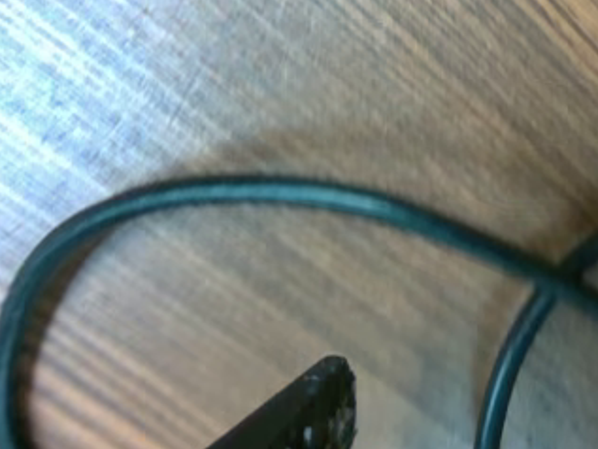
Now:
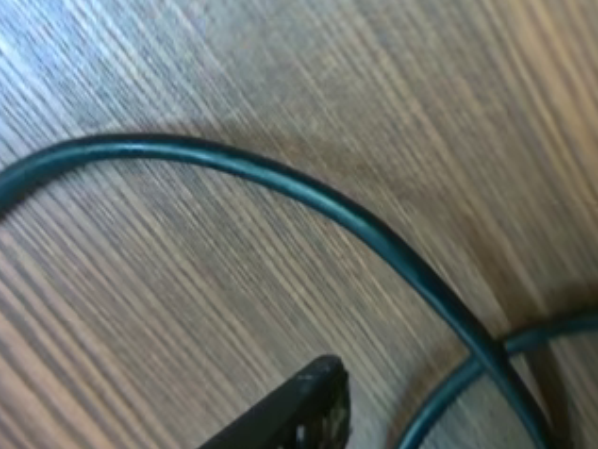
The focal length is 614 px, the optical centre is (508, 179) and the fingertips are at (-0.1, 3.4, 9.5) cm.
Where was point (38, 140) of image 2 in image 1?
[64, 208]
